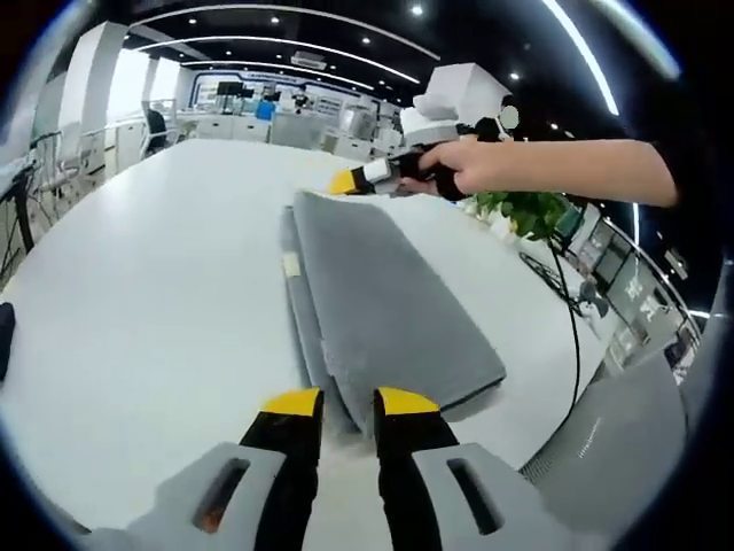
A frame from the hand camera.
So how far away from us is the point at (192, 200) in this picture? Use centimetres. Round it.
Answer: 31 cm
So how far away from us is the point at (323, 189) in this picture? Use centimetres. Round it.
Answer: 52 cm
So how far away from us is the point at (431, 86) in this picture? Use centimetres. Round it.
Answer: 303 cm
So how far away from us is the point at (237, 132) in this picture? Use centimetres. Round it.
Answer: 197 cm
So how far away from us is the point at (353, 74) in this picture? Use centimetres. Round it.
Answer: 453 cm
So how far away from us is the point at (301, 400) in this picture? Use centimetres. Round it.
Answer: 9 cm
